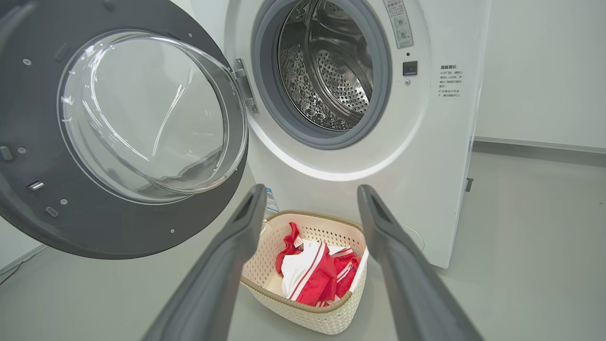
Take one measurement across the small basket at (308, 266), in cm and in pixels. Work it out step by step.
Physical size ≈ 24.0 cm
Edge pixels: (287, 319), (330, 216)
Size in the image = √((330 − 287)² + (319 − 216)²) = 112 px
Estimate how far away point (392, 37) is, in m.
0.344
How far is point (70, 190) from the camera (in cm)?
27.9
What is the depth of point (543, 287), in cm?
44.8
